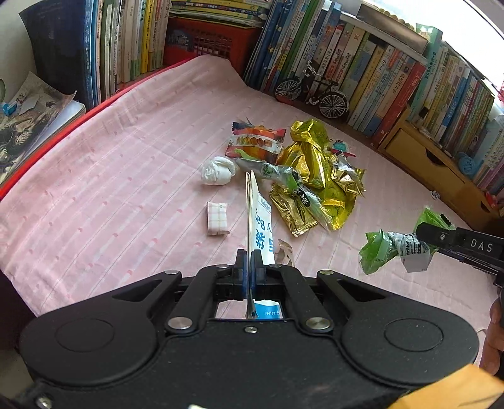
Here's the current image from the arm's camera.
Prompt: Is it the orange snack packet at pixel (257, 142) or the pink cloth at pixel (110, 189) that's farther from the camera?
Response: orange snack packet

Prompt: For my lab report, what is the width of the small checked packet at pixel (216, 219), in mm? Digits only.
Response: 23

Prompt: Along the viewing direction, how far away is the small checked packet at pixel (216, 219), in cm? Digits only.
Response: 27.2

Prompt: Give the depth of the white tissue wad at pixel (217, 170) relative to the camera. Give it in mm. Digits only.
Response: 297

